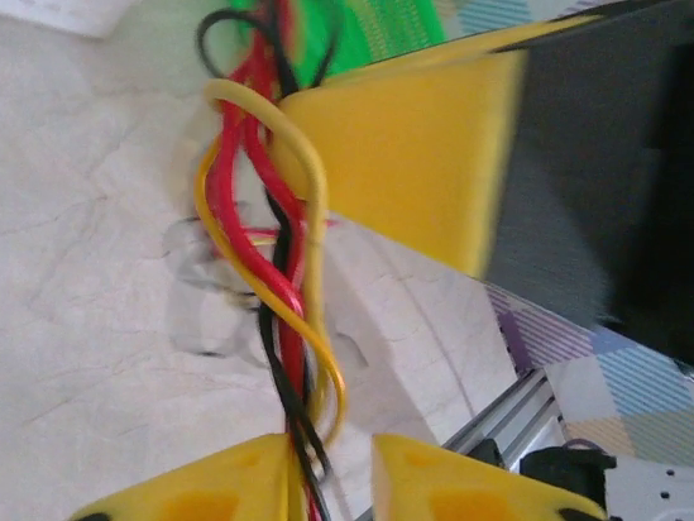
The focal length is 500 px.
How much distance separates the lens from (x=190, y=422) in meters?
0.31

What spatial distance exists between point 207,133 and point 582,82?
0.37 metres

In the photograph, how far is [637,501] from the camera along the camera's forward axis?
357 millimetres

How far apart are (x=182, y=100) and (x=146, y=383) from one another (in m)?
0.23

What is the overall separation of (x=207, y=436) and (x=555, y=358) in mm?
558

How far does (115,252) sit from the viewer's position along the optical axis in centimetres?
31.4

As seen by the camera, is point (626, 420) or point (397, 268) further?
point (626, 420)

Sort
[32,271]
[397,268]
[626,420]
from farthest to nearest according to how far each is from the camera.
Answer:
[626,420], [397,268], [32,271]

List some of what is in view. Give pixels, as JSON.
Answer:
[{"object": "cables", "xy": [282, 299]}]

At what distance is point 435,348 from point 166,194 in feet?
1.08

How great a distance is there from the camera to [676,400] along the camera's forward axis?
634 millimetres

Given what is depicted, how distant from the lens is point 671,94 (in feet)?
0.30

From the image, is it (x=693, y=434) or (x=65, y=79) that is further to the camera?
(x=693, y=434)

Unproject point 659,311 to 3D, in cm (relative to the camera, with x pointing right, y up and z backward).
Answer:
(6.2, -1.0, -10.0)

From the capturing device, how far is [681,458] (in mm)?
639

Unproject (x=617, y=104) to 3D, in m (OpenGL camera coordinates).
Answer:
(0.042, 0.024, -0.079)

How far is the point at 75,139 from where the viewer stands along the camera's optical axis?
318 millimetres

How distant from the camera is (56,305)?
27.7cm
